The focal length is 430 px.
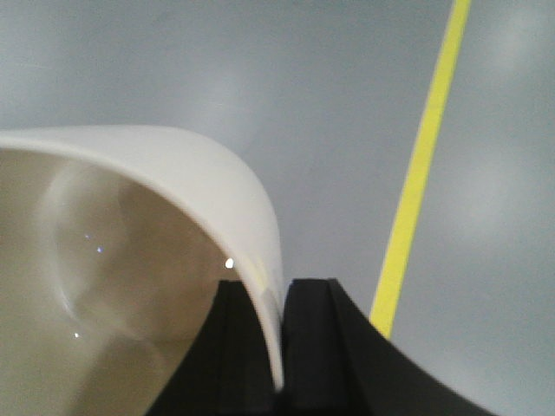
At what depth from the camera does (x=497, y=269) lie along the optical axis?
1.144 meters

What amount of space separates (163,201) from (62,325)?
6.6cm

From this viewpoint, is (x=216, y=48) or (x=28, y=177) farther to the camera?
(x=216, y=48)

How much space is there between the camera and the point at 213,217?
0.309 ft

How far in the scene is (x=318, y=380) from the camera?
0.080 meters

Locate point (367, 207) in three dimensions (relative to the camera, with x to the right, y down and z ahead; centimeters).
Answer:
(26.4, 4.1, 126.6)

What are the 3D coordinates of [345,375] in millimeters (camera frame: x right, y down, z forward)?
(12, 33, 78)

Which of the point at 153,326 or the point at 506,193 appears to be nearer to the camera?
the point at 153,326

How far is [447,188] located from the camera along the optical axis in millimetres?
1283

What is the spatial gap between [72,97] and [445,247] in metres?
1.105

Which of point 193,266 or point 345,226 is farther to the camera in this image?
point 345,226

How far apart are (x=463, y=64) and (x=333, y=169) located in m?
0.676

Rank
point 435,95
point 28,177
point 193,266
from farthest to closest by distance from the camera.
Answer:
point 435,95
point 193,266
point 28,177

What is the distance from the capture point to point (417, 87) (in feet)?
4.994

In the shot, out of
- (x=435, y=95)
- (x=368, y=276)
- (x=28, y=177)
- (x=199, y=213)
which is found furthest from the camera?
(x=435, y=95)

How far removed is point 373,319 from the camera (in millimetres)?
1110

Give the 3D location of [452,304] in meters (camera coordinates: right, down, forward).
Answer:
(0.447, 0.286, 1.110)

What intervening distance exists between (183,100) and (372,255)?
858mm

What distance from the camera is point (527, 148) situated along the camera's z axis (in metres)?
1.348

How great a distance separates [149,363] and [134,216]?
0.199 feet

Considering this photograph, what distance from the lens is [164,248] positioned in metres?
0.185

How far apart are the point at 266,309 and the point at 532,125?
1.566 meters

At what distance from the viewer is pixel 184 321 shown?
0.601 ft
